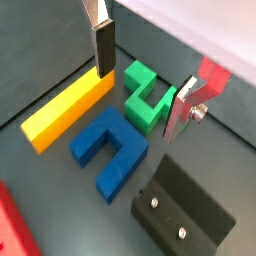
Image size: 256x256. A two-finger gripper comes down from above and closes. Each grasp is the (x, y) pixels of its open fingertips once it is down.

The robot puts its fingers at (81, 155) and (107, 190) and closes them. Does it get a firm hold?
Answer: No

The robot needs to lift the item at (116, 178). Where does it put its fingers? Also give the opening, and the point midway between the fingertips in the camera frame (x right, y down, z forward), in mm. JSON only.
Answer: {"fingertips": [[108, 154], [137, 188]], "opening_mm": 69, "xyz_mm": [-5, 54, 275]}

